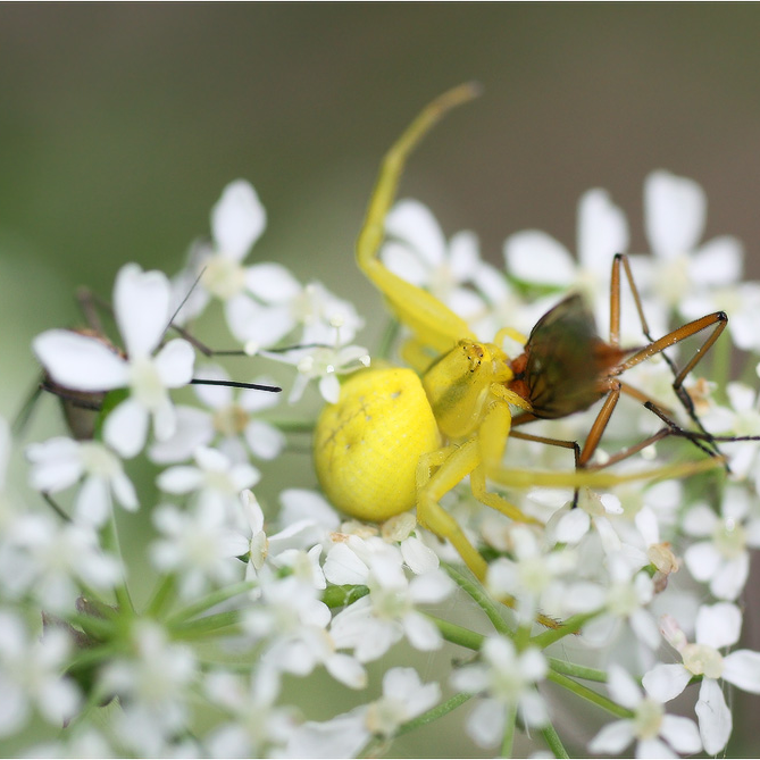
Would you mind estimating how wide the yellow crab spider is? Roughly is fine. Answer: 18 mm or so.
